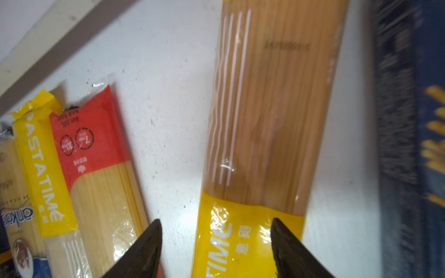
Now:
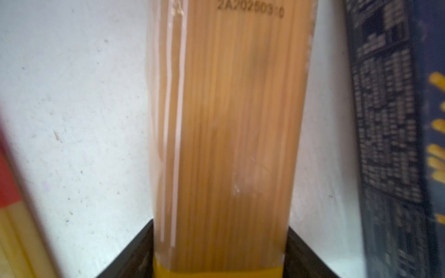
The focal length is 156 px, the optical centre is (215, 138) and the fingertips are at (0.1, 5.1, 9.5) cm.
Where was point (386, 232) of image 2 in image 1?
[393, 211]
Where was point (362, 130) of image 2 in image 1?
[380, 129]
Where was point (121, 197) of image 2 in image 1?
[188, 165]
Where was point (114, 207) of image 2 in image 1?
[182, 171]
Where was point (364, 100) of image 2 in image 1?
[382, 105]
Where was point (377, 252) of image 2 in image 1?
[388, 230]
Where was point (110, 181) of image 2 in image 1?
[182, 154]
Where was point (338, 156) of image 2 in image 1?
[360, 149]
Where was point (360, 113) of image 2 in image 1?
[380, 115]
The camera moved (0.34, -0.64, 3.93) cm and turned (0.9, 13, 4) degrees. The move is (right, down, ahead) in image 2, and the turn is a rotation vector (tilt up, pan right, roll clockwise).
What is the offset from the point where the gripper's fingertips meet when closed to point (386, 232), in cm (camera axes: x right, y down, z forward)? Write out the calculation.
In image 1: (393, 211)
Lens distortion: small
Corrected for the turn = (393, 211) rotated by (-0.9, -13, -4) degrees = (332, 191)
Disparity in x = 332 - 386 = -54 px
Pixels from centre = 332 - 215 = 117 px
Depth = (focal length * move right - pixels from centre * move ahead) / disparity = (156 * 0.34 - 117 * 3.93) / (-54) = (53.04 - 459.81) / (-54) = -406.77 / (-54) = 7.5 cm
Right of the camera: about 8.3 cm
Down from the camera: about 4.3 cm
From the fingertips = (right, down, depth) - fingertips = (8.3, 4.3, 7.5) - (0.1, 5.1, 9.5) = (8.2, -0.8, -2.0) cm
Between the fingers? no
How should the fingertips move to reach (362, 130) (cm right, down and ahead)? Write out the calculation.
In image 1: (380, 129)
Lens distortion: small
Corrected for the turn = (380, 129) rotated by (-0.9, -13, -4) degrees = (318, 124)
Disparity in x = 318 - 362 = -44 px
Pixels from centre = 318 - 215 = 103 px
Depth = (focal length * move right - pixels from centre * move ahead) / disparity = (156 * 0.34 - 103 * 3.93) / (-44) = (53.04 - 404.79) / (-44) = -351.75 / (-44) = 8.0 cm
Right of the camera = (x - centre x) * depth / focal length = (362 - 215) * 8.0 / 156 = 7.5 cm
Down from the camera = (y - centre y) * depth / focal length = (130 - 138) * 8.0 / 156 = -0.4 cm
From the fingertips = (right, down, depth) - fingertips = (7.5, -0.4, 8.0) - (0.1, 5.1, 9.5) = (7.4, -5.5, -1.5) cm
Between the fingers? no
